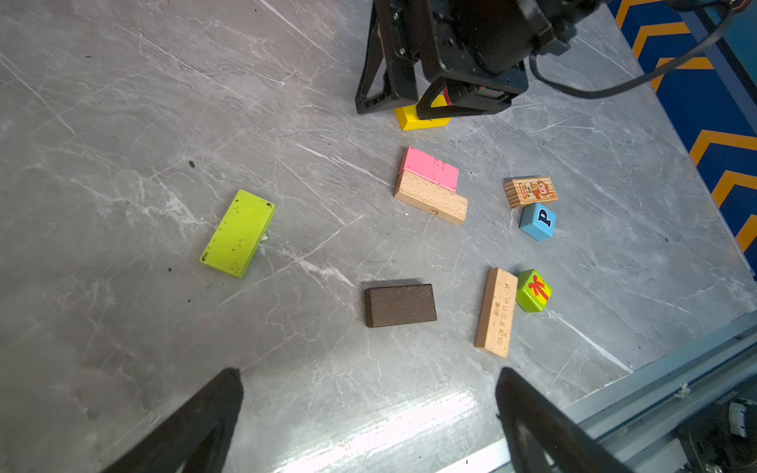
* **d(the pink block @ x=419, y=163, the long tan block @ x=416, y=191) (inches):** 1.2
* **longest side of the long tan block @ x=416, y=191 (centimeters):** 7.8
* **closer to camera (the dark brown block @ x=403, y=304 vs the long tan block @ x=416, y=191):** dark brown block
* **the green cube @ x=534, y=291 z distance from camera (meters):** 0.263
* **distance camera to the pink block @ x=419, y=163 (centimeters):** 27.4
